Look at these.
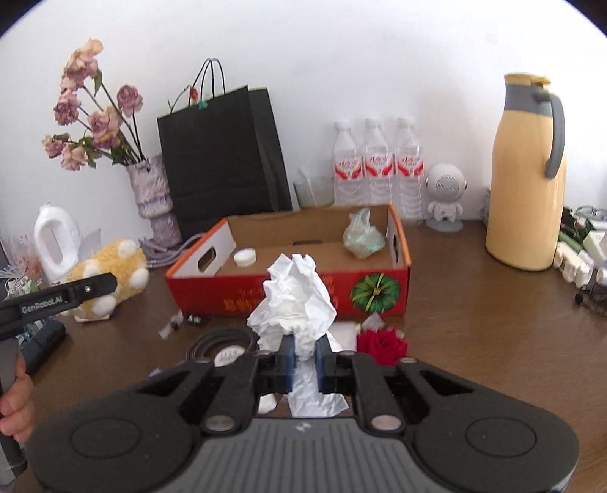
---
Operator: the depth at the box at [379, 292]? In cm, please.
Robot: That's 31.6 centimetres.
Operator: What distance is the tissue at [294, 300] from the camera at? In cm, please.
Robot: It's roughly 15.1 centimetres from the lens.
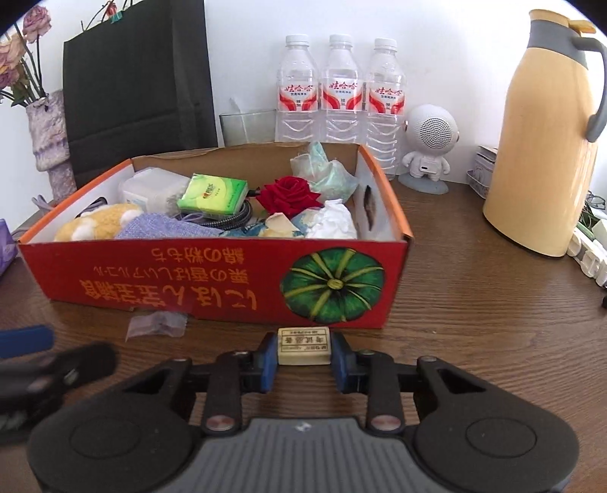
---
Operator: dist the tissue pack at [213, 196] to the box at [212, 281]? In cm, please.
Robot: Roughly 14.7 centimetres.
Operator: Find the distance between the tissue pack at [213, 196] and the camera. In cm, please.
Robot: About 27.6 centimetres.
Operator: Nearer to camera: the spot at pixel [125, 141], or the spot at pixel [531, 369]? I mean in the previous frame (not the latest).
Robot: The spot at pixel [531, 369], it seems.
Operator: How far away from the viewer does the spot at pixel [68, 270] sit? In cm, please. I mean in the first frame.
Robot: About 44.3 centimetres.
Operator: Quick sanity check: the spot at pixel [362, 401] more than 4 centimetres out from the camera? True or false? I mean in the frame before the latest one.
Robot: True.
